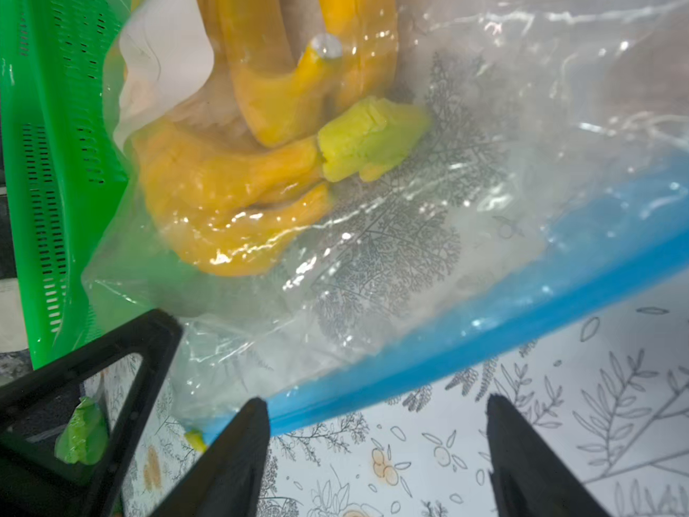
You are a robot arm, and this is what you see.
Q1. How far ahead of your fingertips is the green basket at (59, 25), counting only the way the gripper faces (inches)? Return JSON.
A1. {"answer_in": 8.1}

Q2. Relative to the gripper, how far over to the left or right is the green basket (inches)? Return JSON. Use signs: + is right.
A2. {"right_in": -8.5}

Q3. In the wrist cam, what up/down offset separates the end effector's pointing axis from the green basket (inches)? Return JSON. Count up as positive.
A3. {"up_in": 3.4}

